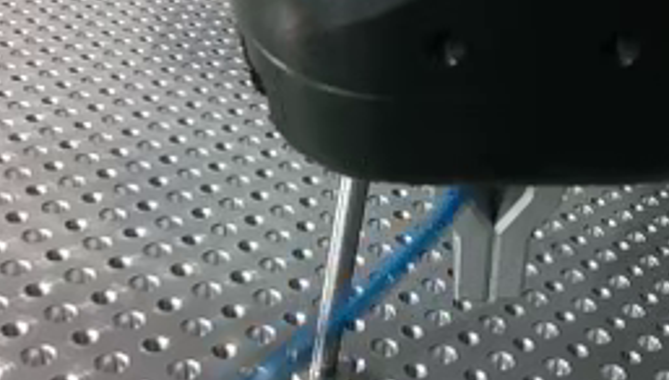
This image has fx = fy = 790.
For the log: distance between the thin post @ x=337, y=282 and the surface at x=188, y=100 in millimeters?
216 mm

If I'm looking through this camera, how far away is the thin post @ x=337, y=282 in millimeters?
217 mm

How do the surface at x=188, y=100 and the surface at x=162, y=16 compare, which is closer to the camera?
The surface at x=188, y=100

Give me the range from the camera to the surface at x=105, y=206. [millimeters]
310 mm

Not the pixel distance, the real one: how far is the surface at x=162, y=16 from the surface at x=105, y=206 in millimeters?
232 mm

